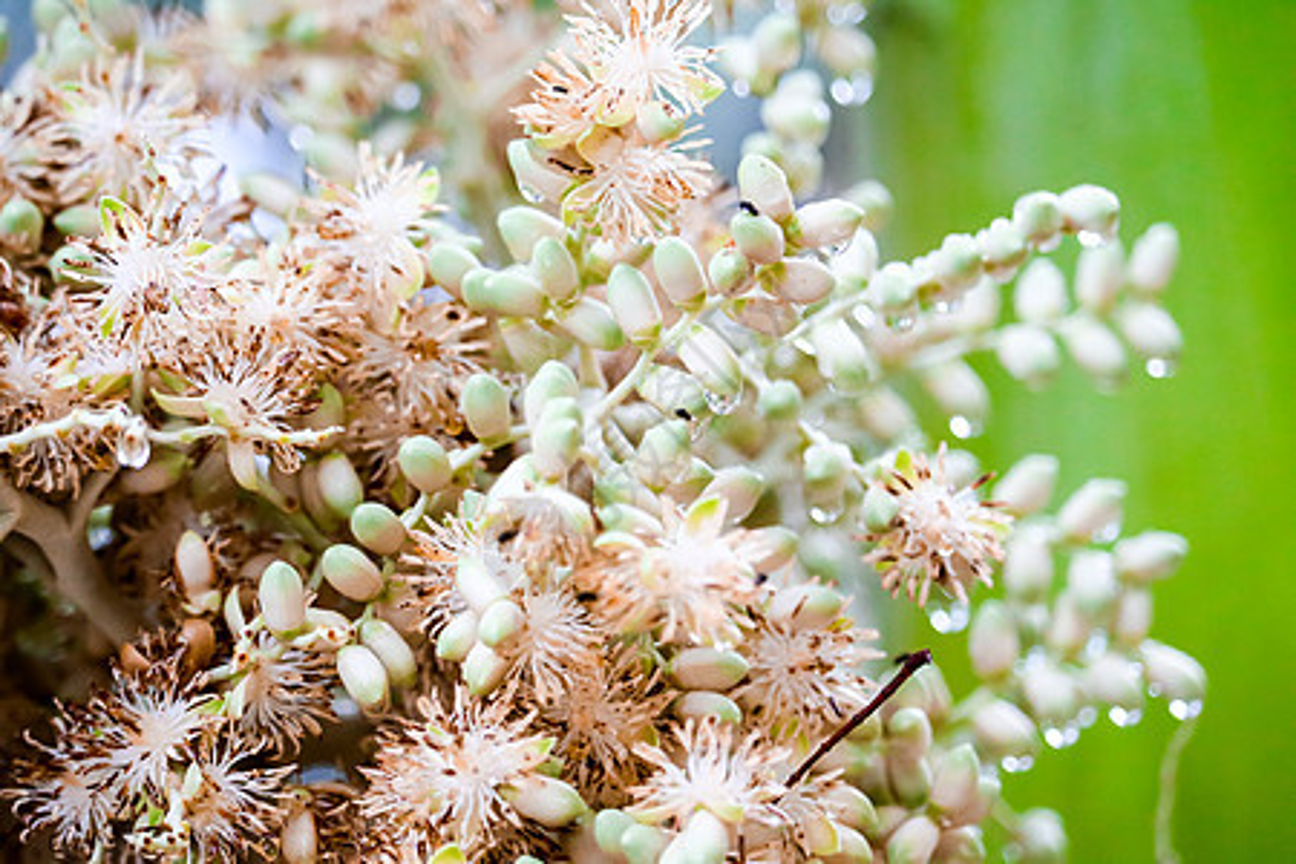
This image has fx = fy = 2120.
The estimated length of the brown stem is 0.023 metres.
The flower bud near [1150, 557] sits 0.292 metres from the camera.
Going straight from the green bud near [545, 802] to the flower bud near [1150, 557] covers 0.104 metres.
